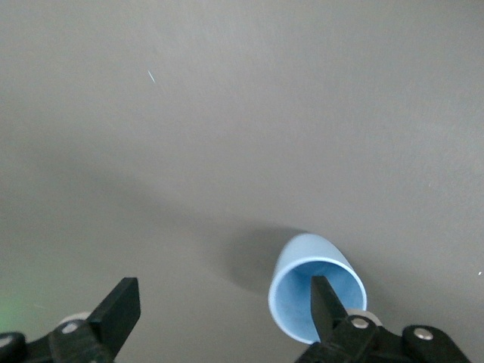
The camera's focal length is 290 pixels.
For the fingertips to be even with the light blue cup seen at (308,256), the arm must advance 8.8 cm.
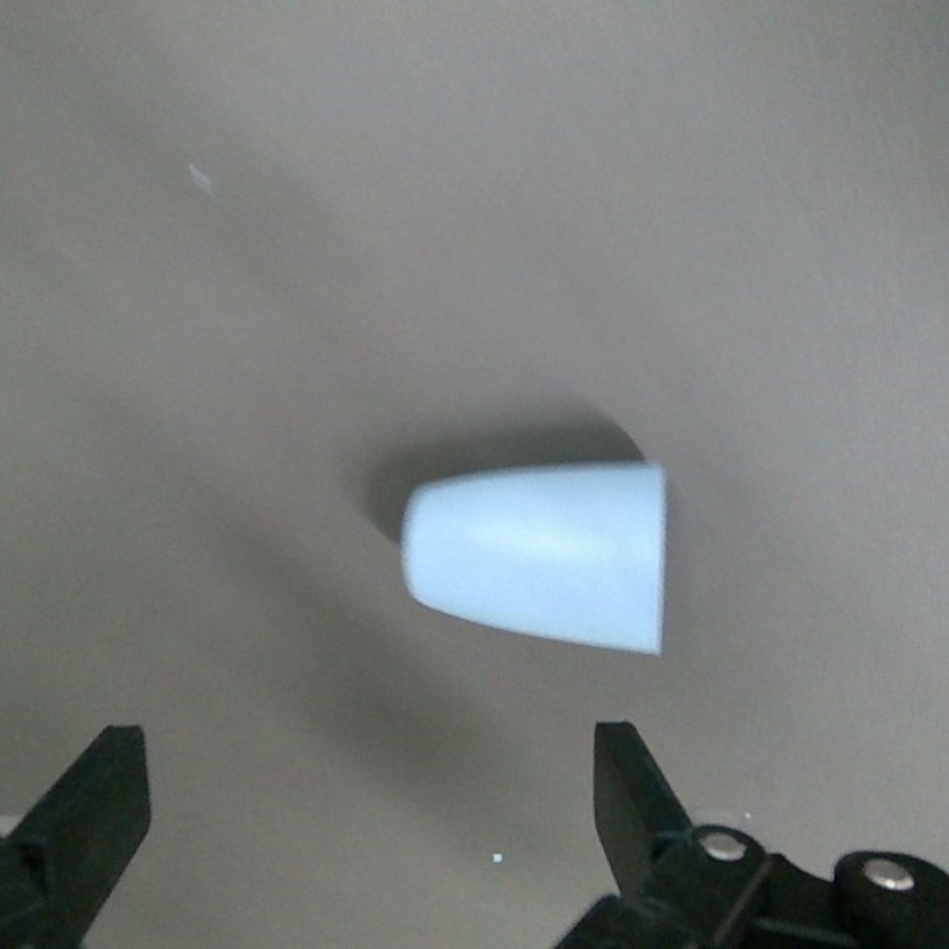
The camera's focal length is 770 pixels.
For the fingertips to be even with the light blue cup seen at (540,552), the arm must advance 13.7 cm.
